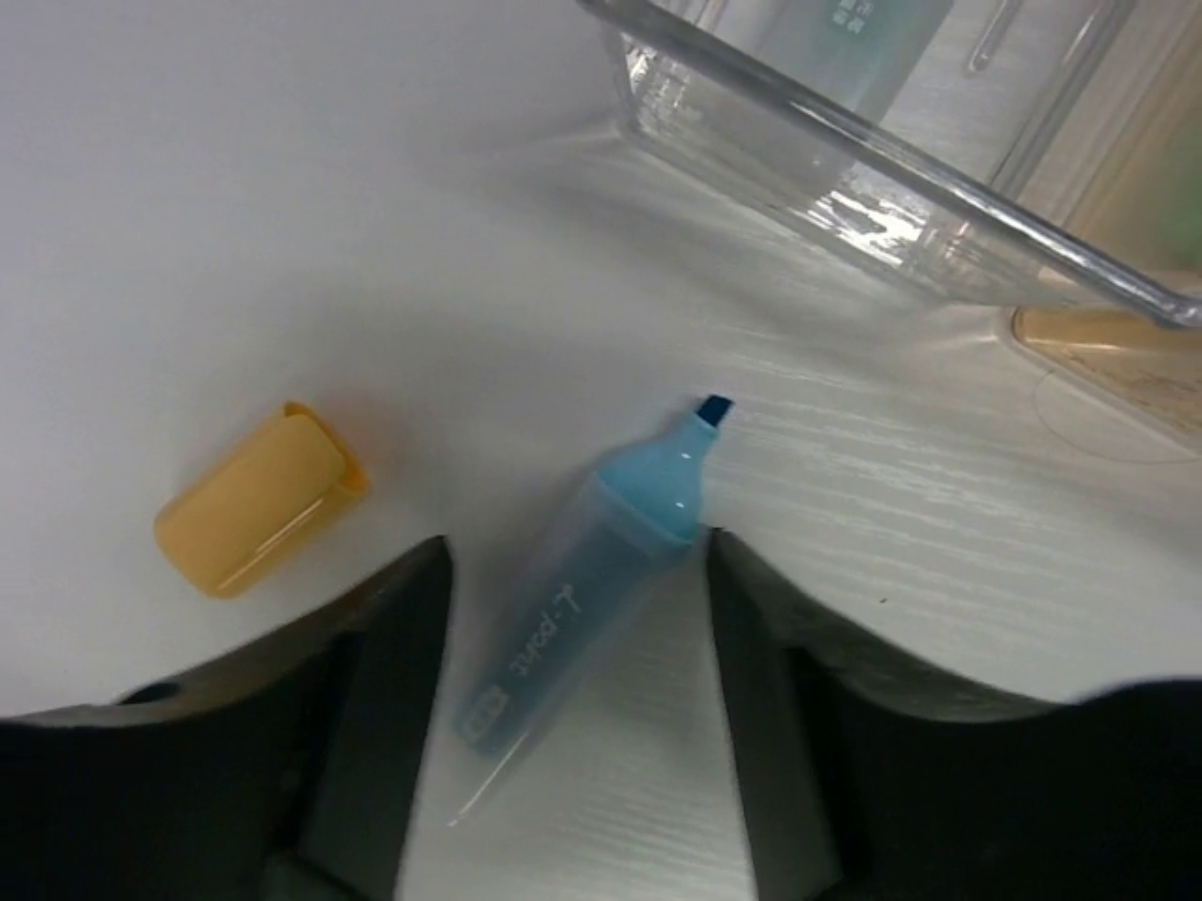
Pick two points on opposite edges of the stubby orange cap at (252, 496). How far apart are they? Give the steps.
Real span ≈ 2.3 cm
Endpoints: (220, 459), (299, 549)
Span in pixels = √((299 - 220)² + (549 - 459)²) = 120 px
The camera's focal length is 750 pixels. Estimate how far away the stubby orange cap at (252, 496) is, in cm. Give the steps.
Distance from the camera = focal length × real span / span in pixels = 750 × 2.3 / 120 = 14.4 cm
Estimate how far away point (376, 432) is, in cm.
15.2
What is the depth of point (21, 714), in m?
0.168
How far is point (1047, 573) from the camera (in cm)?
14.9
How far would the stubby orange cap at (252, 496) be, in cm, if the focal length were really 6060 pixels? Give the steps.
Distance from the camera = focal length × real span / span in pixels = 6060 × 2.3 / 120 = 116.1 cm
